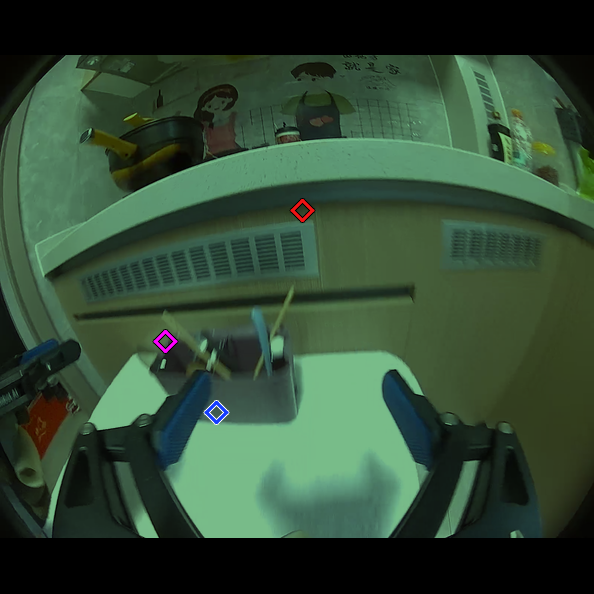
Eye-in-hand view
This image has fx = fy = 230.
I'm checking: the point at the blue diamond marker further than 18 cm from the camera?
yep
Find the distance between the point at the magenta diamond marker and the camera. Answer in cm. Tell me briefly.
Depth: 43.3 cm.
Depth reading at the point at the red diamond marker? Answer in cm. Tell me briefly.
Its depth is about 28.8 cm.
